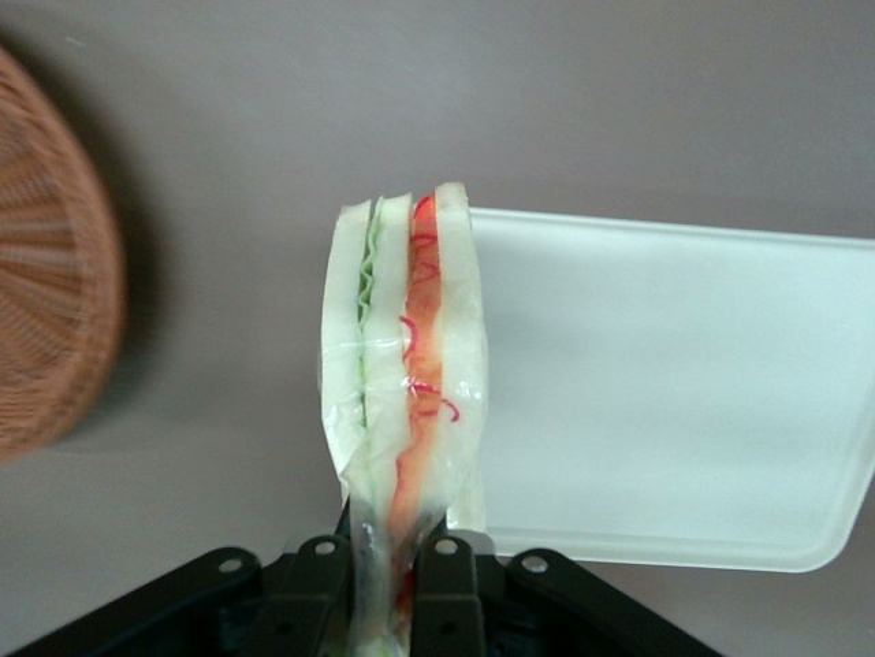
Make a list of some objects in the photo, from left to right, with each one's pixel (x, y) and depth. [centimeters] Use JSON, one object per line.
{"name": "brown wicker basket", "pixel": [62, 259], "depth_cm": 33.9}
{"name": "white plastic tray", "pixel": [659, 393], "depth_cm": 38.3}

